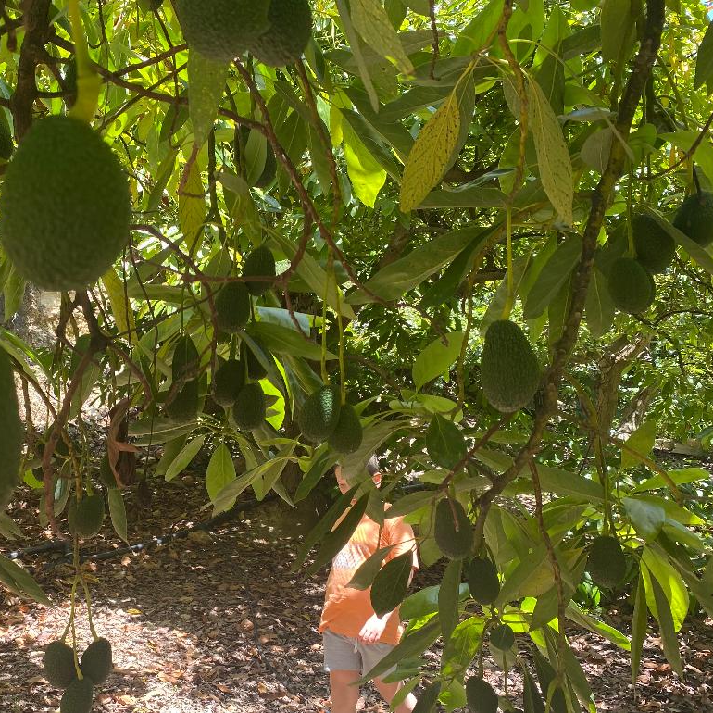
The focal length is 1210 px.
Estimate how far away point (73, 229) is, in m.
0.850
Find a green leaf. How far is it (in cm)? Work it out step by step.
Position in the image: (551, 153)
Endpoints: (531, 75), (569, 224)
Apparent span = sqrt((569 - 531)**2 + (224 - 75)**2) = 154 px
Actual span ~ 15.1 cm
Distance from the camera = focal length * actual span / apparent span = 1210 * 15.1 / 154 = 118.6 cm
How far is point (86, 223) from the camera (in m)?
0.852
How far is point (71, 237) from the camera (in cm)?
84.9
